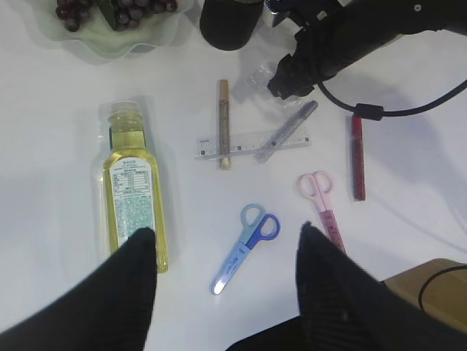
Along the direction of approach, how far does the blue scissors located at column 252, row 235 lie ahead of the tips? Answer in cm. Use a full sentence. The approach depth from the fingertips to the blue scissors located at column 252, row 235 is about 30.8 centimetres.
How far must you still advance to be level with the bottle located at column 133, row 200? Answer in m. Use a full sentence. The along-axis distance from the fingertips to the bottle located at column 133, row 200 works out to 0.258 metres.
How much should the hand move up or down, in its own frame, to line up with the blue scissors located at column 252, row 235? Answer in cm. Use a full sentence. The up/down offset of the blue scissors located at column 252, row 235 from the tool axis, in the gripper's frame, is 19.6 centimetres down.
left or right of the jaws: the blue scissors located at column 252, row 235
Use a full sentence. To line up with the blue scissors located at column 252, row 235, the gripper must shift right.
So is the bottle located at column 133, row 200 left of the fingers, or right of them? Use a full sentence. To reach the bottle located at column 133, row 200, the hand has to go left.
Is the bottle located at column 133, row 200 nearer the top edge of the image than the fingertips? Yes.
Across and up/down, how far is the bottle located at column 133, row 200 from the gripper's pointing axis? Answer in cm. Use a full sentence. The in-plane displacement from the gripper axis to the bottle located at column 133, row 200 amounts to 9.7 centimetres left and 11.9 centimetres down.
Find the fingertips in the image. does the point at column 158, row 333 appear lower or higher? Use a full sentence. The point at column 158, row 333 is lower in the image.
